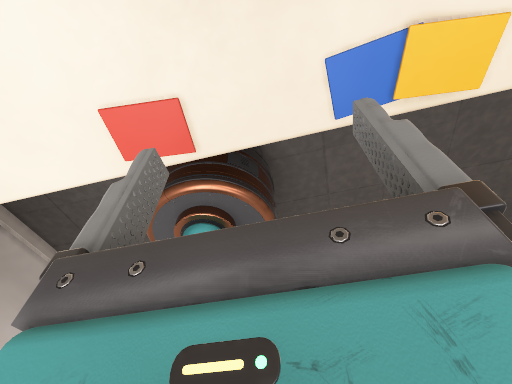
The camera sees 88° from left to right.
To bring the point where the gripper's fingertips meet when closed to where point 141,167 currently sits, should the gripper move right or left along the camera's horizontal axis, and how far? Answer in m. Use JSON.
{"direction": "left", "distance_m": 0.057}

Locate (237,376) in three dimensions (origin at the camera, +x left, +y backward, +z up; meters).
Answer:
(0.003, -0.042, -0.030)

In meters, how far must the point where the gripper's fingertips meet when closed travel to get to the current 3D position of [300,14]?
0.290

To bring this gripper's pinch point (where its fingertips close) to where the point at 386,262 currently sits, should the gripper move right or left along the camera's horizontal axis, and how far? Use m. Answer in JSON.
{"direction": "right", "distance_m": 0.028}

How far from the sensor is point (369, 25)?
0.356 m

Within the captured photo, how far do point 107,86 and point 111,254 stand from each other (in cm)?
41.7

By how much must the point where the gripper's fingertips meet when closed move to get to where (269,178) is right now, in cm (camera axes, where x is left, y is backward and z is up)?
(-6.9, -115.6, 3.8)

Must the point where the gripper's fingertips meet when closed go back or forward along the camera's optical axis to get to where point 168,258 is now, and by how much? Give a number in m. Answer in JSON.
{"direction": "back", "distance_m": 0.083}

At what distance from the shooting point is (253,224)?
0.069 m

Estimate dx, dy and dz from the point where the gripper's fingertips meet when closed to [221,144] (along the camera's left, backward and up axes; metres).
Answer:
(0.060, -0.319, 0.055)

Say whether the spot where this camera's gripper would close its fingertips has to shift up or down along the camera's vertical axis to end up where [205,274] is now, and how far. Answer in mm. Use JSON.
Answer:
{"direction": "down", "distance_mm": 48}

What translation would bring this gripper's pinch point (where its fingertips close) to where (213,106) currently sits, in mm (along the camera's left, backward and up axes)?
(66, -274, 108)

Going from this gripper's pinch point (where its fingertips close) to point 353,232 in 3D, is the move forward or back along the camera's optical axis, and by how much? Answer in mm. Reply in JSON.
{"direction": "back", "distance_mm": 91}

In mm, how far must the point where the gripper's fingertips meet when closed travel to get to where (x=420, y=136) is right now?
82

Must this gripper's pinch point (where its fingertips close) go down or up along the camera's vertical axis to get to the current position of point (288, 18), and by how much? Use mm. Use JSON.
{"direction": "up", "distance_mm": 200}

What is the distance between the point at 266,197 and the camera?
1.133 metres

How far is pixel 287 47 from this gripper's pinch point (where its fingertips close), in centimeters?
28.5

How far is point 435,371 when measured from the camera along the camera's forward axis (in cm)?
3.7

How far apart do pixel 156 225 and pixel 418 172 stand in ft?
3.796

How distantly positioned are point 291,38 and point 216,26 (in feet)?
0.338
